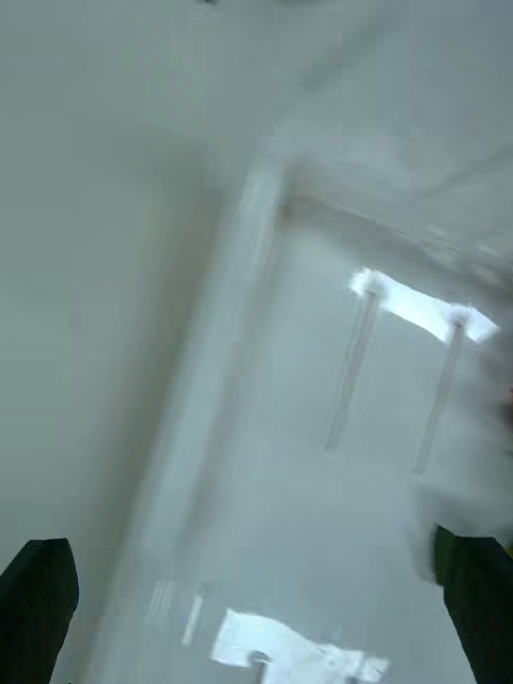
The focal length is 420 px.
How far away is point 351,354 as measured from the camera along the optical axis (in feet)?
0.654

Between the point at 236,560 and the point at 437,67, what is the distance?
0.253m

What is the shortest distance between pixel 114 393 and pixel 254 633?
13.1cm

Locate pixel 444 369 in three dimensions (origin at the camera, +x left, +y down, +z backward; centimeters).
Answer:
(-9.5, 1.3, -20.7)

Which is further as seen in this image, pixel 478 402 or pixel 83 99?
pixel 478 402

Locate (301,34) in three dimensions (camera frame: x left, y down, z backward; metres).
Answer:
(-0.023, -0.141, -0.189)

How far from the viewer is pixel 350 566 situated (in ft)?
0.664

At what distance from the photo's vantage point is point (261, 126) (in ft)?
0.617

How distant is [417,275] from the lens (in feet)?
0.667

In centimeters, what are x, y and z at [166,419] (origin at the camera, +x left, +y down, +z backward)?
(3.8, 3.4, -18.6)

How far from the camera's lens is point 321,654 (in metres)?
0.201

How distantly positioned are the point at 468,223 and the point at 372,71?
0.283ft

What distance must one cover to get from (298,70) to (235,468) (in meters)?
0.184

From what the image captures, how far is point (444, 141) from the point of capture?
20.3 cm

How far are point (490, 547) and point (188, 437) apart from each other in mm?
128

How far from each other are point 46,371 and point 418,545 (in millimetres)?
194

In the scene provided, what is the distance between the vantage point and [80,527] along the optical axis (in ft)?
0.597

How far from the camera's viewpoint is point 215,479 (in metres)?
0.191

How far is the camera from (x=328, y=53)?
192 millimetres
